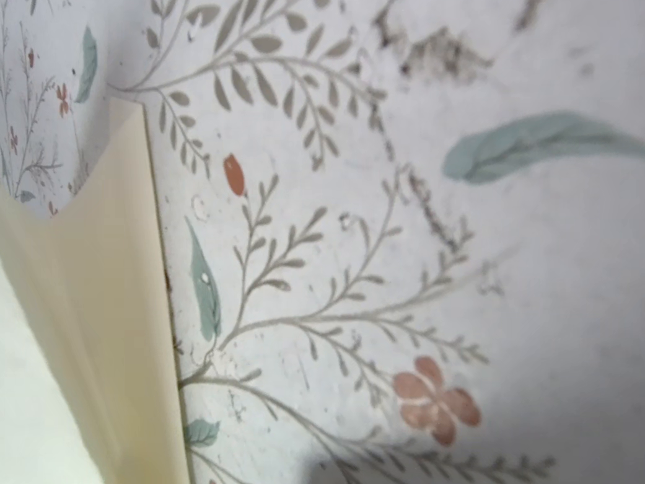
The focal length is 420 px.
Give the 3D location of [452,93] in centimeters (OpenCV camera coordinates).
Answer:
(1.9, -2.0, 6.3)

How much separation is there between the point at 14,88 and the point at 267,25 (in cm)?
19.1

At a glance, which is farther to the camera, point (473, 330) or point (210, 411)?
point (210, 411)

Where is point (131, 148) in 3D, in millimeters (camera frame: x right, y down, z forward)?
(-60, -27, 129)

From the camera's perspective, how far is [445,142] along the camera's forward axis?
6.5 cm

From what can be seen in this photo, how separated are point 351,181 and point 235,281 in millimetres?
42

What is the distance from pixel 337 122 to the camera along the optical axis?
77mm

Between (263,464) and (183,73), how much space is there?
9.6 centimetres

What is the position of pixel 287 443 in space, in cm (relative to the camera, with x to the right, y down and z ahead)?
(-0.9, 4.6, 9.6)

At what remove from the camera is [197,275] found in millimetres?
113

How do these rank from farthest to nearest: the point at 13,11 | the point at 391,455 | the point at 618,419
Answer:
the point at 13,11
the point at 391,455
the point at 618,419

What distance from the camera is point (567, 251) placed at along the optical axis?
5.5 cm

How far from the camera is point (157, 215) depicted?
12.4 cm

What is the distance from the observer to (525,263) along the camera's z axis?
0.192 ft

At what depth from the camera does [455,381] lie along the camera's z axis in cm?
6.7

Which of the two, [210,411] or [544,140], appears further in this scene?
[210,411]

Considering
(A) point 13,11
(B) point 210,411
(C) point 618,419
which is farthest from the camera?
(A) point 13,11

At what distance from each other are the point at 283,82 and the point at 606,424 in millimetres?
75

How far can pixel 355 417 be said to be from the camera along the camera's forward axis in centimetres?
8.1

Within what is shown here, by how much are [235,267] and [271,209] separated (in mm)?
19

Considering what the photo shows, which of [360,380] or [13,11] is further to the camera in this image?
[13,11]

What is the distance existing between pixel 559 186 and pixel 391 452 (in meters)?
0.05

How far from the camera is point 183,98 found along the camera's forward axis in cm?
10.9
